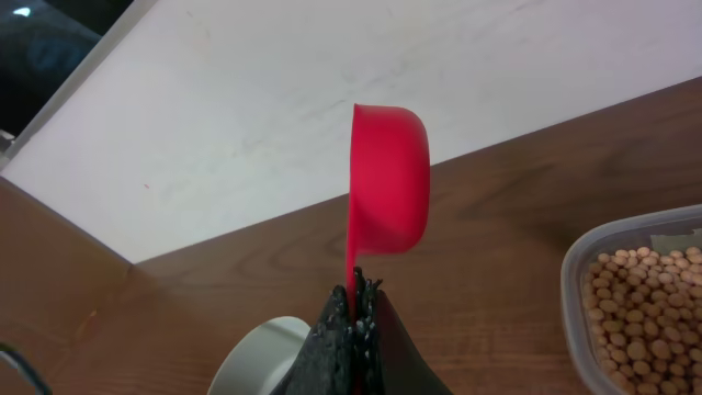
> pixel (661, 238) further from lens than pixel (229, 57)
No
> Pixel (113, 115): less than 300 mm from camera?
No
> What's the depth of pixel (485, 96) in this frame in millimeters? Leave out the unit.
409
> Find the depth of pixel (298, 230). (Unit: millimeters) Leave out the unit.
572
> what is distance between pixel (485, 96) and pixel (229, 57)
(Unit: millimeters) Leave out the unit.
317
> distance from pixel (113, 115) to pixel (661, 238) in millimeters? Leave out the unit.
690
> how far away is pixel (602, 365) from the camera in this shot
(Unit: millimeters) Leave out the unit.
179
